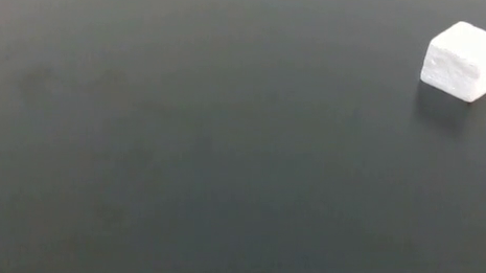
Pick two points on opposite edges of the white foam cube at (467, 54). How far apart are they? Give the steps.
Physical span ≈ 4.3 cm
Edge pixels: (450, 94), (479, 28)
Span in the image = √((479 − 450)² + (94 − 28)²) = 72 px
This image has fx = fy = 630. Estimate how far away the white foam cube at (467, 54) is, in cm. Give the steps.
Depth = focal length × physical span ÷ span in the image = 630 × 4.3 ÷ 72 = 37.6 cm
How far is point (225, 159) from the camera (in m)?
0.314
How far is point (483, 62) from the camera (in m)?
0.359
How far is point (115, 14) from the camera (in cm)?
43.0
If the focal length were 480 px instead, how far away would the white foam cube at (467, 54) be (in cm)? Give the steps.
Depth = focal length × physical span ÷ span in the image = 480 × 4.3 ÷ 72 = 28.7 cm
